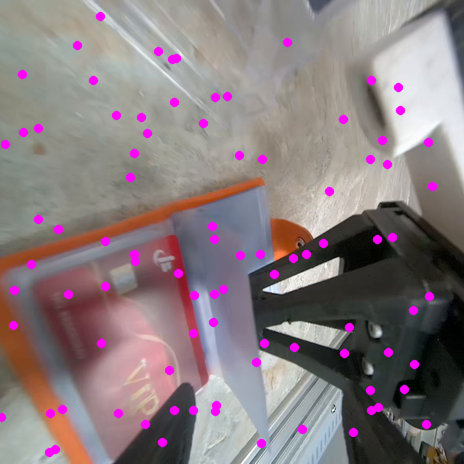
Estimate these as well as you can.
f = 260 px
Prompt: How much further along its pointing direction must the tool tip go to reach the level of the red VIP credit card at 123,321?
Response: Roughly 0.03m.

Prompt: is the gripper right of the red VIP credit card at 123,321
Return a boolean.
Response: true

